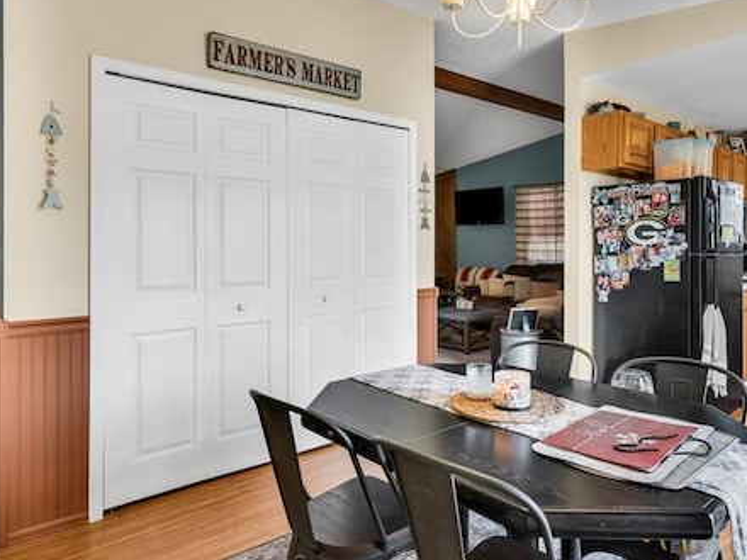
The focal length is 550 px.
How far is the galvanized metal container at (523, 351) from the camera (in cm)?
247.7
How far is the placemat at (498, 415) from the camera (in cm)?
169.9
